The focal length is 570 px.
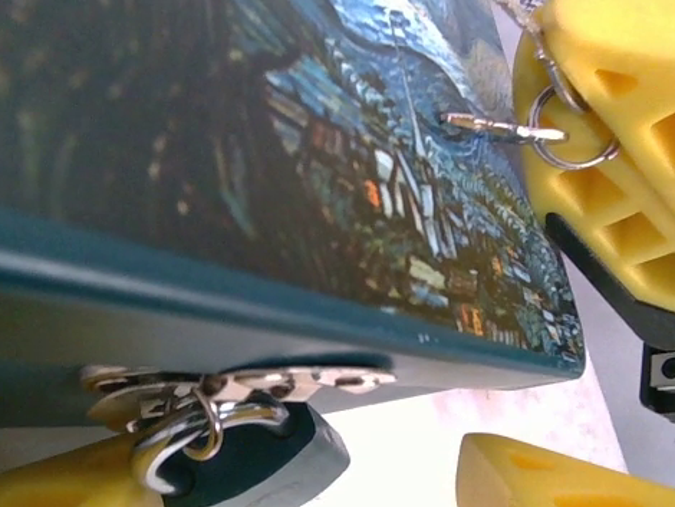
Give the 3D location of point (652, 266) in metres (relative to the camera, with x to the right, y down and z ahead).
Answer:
(0.062, 0.003, 0.112)

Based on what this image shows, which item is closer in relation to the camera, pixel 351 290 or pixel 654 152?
pixel 351 290

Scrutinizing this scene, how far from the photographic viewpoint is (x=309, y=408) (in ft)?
0.26

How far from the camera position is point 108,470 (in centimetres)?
7.4

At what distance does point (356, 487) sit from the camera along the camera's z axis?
16.4 centimetres

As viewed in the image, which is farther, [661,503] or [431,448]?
[431,448]

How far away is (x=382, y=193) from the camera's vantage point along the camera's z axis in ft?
0.21

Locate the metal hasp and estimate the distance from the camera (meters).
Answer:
[224,388], 0.063 meters

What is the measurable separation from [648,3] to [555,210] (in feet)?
0.13

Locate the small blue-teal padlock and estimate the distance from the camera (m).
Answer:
(250, 460), 0.078 m

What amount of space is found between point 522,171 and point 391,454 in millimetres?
109

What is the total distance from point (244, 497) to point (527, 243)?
65 mm

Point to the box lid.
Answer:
(296,118)

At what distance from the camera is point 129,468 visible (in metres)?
0.07

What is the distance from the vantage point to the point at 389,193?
6.7 centimetres

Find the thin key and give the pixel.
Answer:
[491,125]

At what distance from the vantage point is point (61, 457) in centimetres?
7.7

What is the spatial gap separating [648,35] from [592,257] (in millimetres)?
45

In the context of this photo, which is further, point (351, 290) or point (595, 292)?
point (595, 292)

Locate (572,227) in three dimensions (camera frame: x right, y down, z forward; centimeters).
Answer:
(4.7, -0.5, 11.4)

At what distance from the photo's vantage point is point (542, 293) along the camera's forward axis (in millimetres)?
100
